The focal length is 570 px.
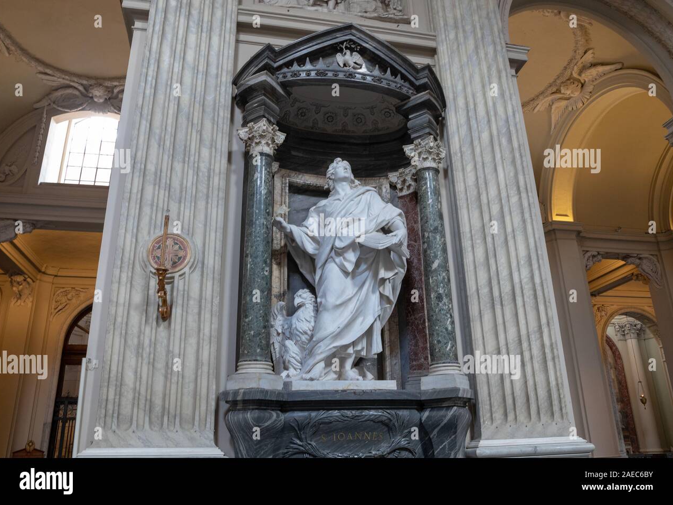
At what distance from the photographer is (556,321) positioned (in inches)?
178

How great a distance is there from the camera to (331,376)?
4.20 m

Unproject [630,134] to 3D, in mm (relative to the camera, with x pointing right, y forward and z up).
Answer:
(5306, 10370, 2129)

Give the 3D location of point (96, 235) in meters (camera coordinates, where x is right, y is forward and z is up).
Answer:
(-4.53, 10.85, 0.31)

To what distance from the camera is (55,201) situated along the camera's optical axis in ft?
30.7

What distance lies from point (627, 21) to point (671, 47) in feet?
2.01

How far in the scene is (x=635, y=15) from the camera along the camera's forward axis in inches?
278

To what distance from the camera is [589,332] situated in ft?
31.0

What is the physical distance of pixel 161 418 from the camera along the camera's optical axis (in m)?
3.68

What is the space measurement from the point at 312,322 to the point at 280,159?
1555mm

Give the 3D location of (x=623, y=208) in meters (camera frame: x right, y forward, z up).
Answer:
(5.48, 10.99, 0.83)

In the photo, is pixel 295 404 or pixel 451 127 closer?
pixel 295 404

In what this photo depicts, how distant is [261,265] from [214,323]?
522 mm

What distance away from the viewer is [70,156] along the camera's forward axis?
10.3 metres

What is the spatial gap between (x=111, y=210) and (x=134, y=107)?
2.96 ft

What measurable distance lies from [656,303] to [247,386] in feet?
29.2

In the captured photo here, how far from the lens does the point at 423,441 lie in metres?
3.98

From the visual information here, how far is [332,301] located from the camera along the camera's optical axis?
171 inches

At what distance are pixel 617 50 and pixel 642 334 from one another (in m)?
9.43
